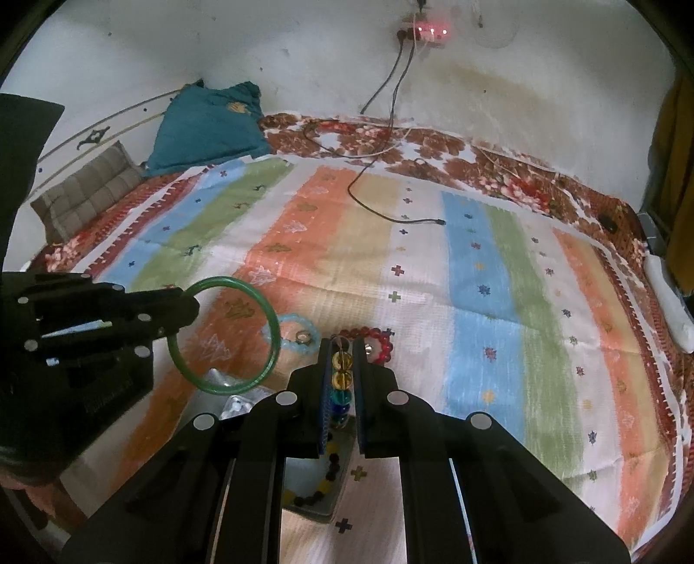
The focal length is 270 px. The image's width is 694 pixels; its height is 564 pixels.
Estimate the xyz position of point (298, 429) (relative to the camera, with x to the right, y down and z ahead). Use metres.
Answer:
(-0.013, 0.041, 0.066)

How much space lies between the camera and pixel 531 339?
318 millimetres

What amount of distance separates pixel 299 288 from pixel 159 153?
0.727 metres

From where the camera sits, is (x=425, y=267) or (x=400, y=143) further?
(x=400, y=143)

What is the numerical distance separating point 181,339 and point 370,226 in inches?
14.30

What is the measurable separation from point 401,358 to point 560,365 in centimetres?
25.7

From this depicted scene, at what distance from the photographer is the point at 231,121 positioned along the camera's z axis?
70.5 cm

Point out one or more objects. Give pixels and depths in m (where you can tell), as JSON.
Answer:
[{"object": "shiny tray", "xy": [325, 502], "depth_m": 0.182}, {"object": "pale blue bead bracelet", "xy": [299, 334]}, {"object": "dark red bead bracelet", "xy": [382, 343]}]

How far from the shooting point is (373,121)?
85.1 centimetres

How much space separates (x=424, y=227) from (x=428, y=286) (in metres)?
0.162

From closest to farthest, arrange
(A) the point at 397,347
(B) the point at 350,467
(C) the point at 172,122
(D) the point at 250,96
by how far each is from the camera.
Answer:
(B) the point at 350,467 < (A) the point at 397,347 < (C) the point at 172,122 < (D) the point at 250,96

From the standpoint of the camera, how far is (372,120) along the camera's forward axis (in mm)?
852

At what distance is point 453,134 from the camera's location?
2.599ft

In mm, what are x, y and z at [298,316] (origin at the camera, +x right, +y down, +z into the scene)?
(-61, 42, 335)

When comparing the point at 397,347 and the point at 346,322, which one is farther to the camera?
the point at 346,322

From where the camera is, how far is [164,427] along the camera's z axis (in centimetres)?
20.2

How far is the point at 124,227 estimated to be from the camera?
17.49 inches

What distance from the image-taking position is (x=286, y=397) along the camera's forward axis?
0.074 meters
